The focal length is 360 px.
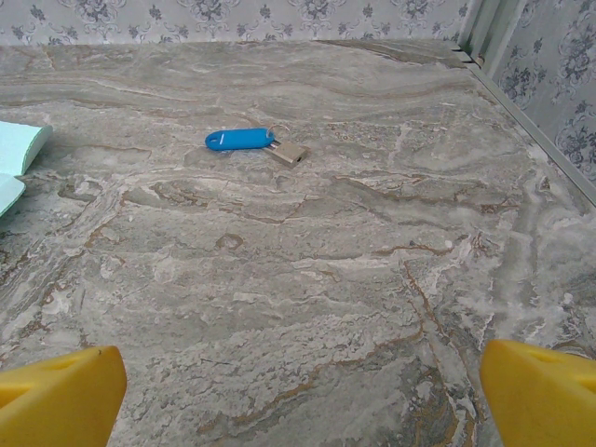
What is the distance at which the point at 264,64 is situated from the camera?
343mm

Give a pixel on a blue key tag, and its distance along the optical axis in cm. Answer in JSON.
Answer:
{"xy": [240, 140], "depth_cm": 25.3}

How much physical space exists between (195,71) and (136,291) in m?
0.229

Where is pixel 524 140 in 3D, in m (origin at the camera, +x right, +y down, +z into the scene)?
(0.174, -0.065, 0.279)

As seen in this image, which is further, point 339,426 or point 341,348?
point 341,348

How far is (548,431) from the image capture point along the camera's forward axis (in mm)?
71

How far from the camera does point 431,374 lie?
0.158 meters

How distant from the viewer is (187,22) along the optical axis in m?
0.388

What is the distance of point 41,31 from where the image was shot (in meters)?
0.377

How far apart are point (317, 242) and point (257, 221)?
0.038 meters

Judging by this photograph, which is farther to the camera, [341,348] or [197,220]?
[197,220]

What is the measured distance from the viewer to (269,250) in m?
0.199

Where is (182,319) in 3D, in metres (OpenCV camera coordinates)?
(-0.055, 0.045, 0.171)

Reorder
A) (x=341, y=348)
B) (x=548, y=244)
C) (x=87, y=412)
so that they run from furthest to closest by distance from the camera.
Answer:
(x=548, y=244), (x=341, y=348), (x=87, y=412)

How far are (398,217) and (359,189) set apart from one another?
3.1 centimetres

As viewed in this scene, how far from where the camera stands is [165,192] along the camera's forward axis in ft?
0.743

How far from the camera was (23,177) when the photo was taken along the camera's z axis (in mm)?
230

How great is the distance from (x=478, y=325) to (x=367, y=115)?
0.184m
